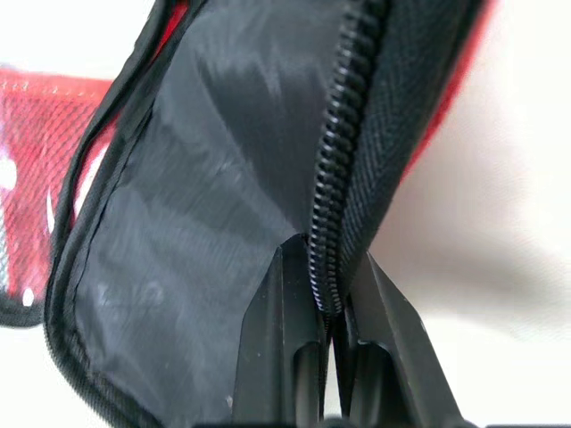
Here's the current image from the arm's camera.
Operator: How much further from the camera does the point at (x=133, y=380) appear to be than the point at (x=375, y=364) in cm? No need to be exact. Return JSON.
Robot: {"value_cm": 8}
